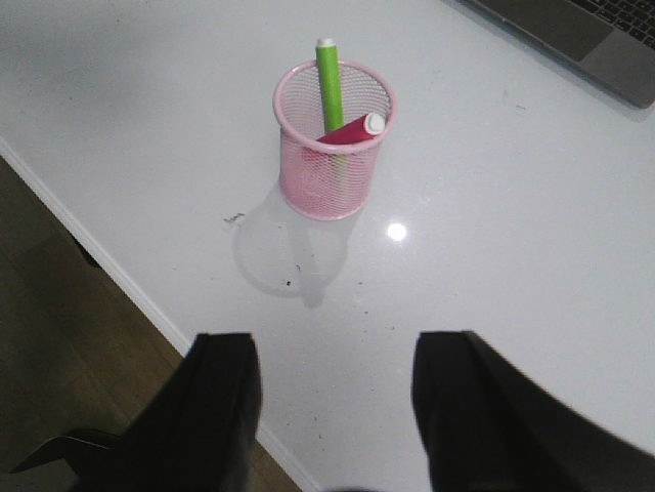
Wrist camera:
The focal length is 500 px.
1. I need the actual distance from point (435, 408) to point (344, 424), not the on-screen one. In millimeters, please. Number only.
271
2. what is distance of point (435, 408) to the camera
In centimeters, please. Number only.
9.8
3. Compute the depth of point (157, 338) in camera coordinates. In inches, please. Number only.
46.4
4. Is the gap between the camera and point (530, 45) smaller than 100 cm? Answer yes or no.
yes
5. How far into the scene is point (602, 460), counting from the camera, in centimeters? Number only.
7.3
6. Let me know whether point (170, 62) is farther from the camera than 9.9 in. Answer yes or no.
yes
